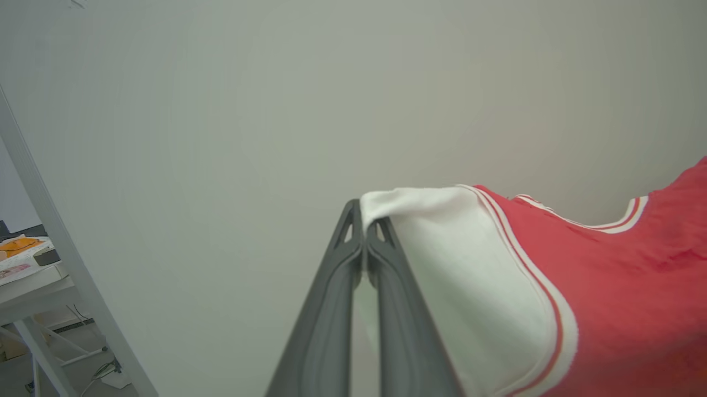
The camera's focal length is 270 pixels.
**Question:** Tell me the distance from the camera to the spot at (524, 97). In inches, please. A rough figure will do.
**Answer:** 15 inches.

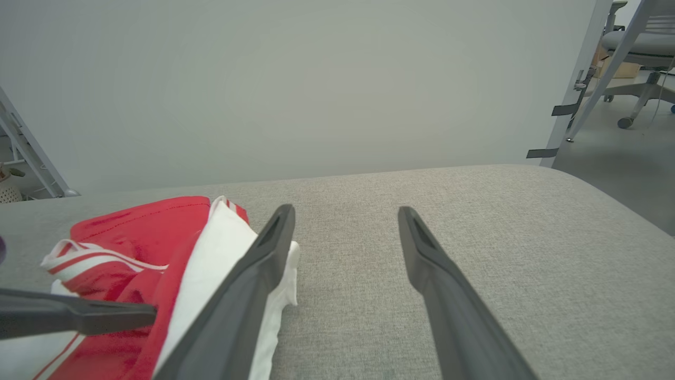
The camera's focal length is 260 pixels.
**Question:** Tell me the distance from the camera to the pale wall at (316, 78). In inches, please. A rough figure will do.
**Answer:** 19 inches.

